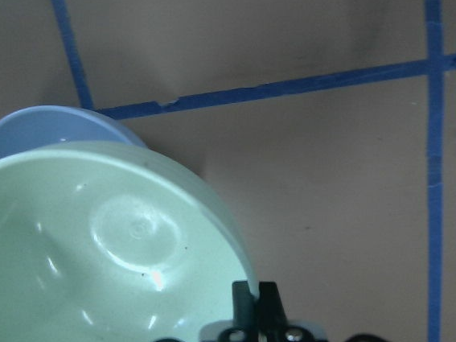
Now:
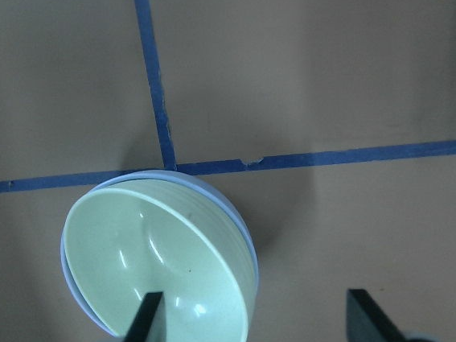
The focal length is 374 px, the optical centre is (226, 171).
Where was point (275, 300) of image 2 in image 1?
hidden
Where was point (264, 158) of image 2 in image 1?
[179, 98]
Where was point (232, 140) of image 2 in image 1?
[146, 82]
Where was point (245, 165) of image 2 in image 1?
[161, 106]
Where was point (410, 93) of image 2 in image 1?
[312, 23]
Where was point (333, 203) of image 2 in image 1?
[250, 142]
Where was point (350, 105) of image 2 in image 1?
[255, 38]
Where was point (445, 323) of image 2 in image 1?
[370, 259]
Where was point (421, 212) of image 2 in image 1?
[335, 145]
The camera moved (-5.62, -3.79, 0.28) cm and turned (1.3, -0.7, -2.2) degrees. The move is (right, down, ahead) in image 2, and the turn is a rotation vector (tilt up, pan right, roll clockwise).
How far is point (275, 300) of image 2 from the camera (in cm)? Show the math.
In image 1: hidden, so can't triangulate
Estimated depth ≈ 30.3 cm
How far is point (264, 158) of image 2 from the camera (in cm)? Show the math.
In image 1: (179, 98)
Lens distortion: small
With the camera's turn undone = (179, 98) rotated by (-1.3, 0.7, 2.2) degrees = (186, 105)
Shift in x = 186 − 264 = -78 px
Pixels from centre = 186 − 226 = -40 px
Depth = (focal length × move right − pixels from centre × move ahead) ÷ shift = (374 × (-5.62) − (-40) × 0.28) ÷ (-78) = (-2101.88 − (-11.2)) ÷ (-78) = -2090.68 ÷ (-78) = 26.8 cm
